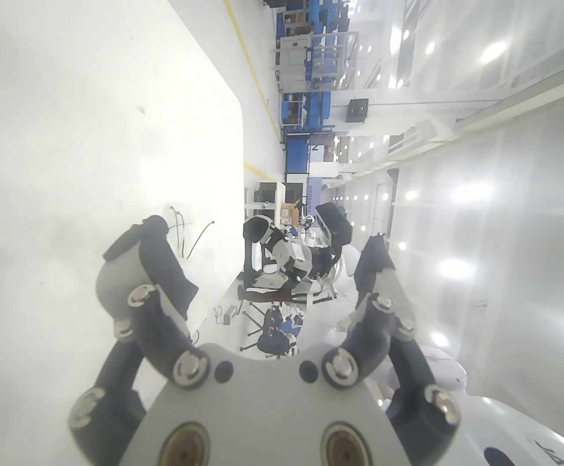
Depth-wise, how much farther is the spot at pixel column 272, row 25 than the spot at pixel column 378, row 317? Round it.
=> Around 161 inches, I think.
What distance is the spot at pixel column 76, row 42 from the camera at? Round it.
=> 7 inches, roughly.
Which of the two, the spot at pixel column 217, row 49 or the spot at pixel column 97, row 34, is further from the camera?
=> The spot at pixel column 217, row 49, it's more distant.
